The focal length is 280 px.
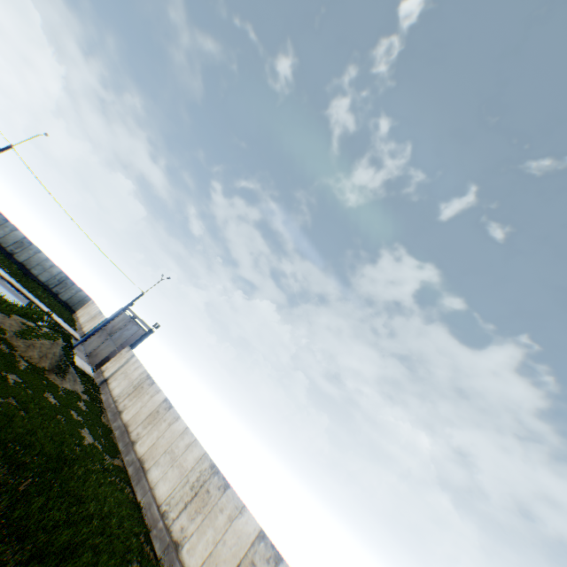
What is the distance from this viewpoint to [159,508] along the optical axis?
1327 centimetres

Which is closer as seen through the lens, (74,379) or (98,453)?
(98,453)

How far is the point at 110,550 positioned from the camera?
955 cm

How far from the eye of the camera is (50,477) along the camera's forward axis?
395 inches

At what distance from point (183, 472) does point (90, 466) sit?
4142mm

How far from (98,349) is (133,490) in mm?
19366

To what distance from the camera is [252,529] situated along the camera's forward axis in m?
11.0

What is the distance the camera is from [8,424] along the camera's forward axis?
1071 centimetres

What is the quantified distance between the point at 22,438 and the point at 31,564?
518 cm

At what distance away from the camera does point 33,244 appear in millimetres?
39062

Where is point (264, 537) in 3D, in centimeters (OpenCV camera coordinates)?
(-72, 955, 1066)

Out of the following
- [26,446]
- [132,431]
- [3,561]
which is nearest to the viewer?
[3,561]

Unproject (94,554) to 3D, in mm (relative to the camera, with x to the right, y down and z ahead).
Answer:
(-6041, 8644, 9055)

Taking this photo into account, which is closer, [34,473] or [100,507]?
[34,473]

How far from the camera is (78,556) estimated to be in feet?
27.0

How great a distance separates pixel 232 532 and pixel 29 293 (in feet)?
110

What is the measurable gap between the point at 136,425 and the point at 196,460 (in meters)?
6.29

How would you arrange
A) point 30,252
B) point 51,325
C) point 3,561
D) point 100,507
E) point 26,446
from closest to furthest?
1. point 3,561
2. point 26,446
3. point 100,507
4. point 51,325
5. point 30,252

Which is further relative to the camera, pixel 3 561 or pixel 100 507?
pixel 100 507

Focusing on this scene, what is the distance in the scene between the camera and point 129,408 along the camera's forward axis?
19.9 metres

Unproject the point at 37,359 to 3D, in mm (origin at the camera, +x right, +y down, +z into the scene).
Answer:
(-15108, 4655, 17422)

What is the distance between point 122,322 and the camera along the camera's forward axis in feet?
107

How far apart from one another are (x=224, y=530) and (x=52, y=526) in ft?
19.9
